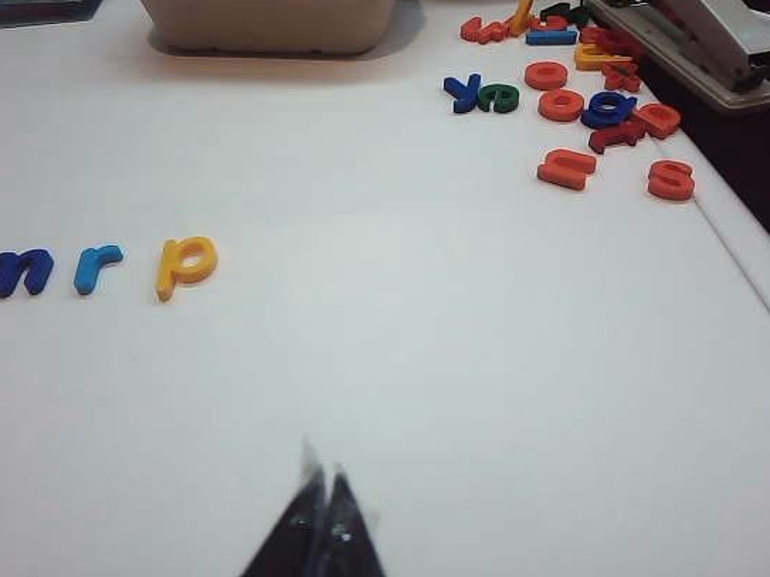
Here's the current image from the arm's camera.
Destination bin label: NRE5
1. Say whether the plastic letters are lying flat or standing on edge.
Lying flat
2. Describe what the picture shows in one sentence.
Colourful plastic letters are scattered on a white tabletop, with a beige container at the back, a grey metal device at the upper right and dark gripper tips at the bottom.
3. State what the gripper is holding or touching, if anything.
The gripper isn't visibly holding anything.
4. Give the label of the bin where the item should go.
The item should go in the bin labelled NRE5.
5. Which ways, and how much each, should the gripper shift so its fingertips land on the spot at (691, 4), in centimeters?
To bring the fingertips to the spot at (691, 4), the gripper must move 16.9 centimeters to the right, 0.3 centimeters up and 31.0 centimeters forward.
